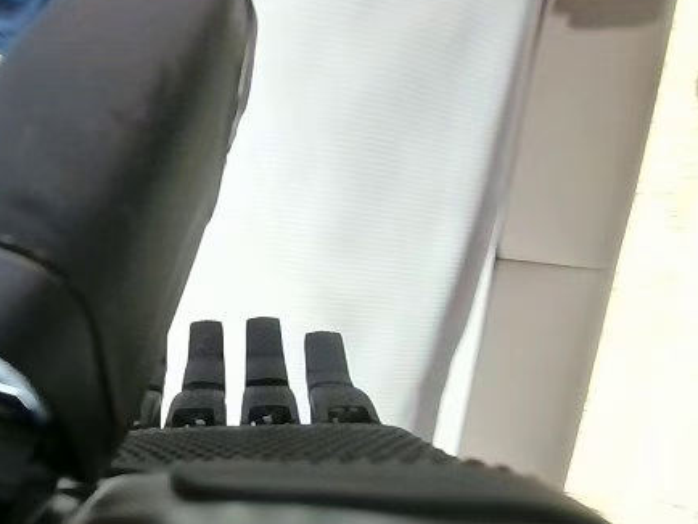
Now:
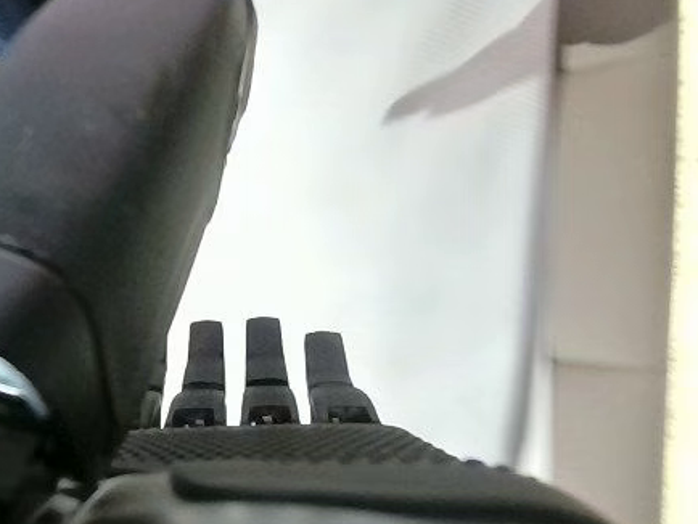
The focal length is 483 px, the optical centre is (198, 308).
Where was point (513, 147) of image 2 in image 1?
[488, 24]
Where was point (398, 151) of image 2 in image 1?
[371, 17]
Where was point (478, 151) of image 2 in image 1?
[451, 25]
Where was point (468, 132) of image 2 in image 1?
[444, 3]
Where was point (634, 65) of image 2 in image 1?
out of view
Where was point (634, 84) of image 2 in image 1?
out of view
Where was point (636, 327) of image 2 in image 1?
[586, 227]
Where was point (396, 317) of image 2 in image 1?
[350, 190]
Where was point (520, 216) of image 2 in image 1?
[484, 98]
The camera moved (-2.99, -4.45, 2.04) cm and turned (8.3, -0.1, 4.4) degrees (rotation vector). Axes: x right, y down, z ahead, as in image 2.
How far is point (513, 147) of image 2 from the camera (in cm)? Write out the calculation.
Match in image 1: (488, 24)
Lens distortion: small
Corrected for the turn = (488, 24) rotated by (-8.3, 0.1, -4.4) degrees = (450, 92)
Parallax in x = 450 - 513 = -63 px
Pixels from centre = 450 - 198 = 252 px
Depth = (focal length * move right - pixels from centre * move ahead) / parallax = (483 * (-2.99) - 252 * 2.04) / (-63) = (-1444.17 - 514.08) / (-63) = -1958.25 / (-63) = 31.1 cm
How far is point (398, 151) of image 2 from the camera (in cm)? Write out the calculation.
Match in image 1: (371, 17)
Lens distortion: small
Corrected for the turn = (371, 17) rotated by (-8.3, 0.1, -4.4) degrees = (341, 94)
Parallax in x = 341 - 398 = -57 px
Pixels from centre = 341 - 198 = 143 px
Depth = (focal length * move right - pixels from centre * move ahead) / parallax = (483 * (-2.99) - 143 * 2.04) / (-57) = (-1444.17 - 291.72) / (-57) = -1735.89 / (-57) = 30.5 cm
